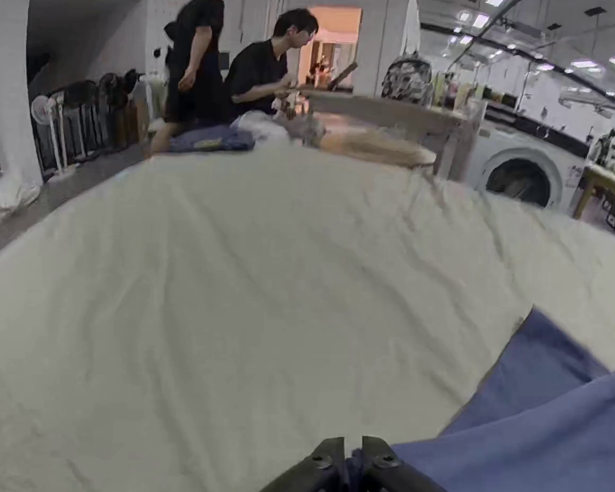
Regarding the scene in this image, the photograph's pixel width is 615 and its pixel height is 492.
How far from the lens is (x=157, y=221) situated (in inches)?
19.02

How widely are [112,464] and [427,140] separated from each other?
1.940 metres

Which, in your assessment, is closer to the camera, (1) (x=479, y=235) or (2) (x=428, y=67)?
(1) (x=479, y=235)

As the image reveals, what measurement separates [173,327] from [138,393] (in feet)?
0.269

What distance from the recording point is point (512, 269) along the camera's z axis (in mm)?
435

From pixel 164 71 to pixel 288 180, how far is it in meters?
3.375

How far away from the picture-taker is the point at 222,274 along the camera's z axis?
0.372m

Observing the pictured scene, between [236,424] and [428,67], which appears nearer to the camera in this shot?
[236,424]

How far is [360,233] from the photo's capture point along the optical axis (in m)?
0.485

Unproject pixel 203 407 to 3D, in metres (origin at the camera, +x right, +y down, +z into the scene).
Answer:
(-0.094, 0.133, 0.224)

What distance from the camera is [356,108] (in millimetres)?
1477

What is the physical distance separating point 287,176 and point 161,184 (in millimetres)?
282

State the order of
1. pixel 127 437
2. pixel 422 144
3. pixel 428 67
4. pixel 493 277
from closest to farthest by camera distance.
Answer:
pixel 127 437
pixel 493 277
pixel 428 67
pixel 422 144

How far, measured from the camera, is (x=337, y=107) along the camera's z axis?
1523 millimetres

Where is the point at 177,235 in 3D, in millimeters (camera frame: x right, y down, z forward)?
(-199, -22, 444)

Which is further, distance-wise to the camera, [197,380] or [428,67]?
[428,67]

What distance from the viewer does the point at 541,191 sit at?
1.213 meters

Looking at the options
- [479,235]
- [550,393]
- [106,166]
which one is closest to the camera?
[550,393]

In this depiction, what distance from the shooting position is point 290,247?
43.1 centimetres

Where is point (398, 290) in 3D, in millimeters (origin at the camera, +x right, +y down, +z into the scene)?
(115, 55, 366)

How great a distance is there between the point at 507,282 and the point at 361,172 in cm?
48.7

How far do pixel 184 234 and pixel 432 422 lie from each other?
41.8cm

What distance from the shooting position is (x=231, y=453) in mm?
193
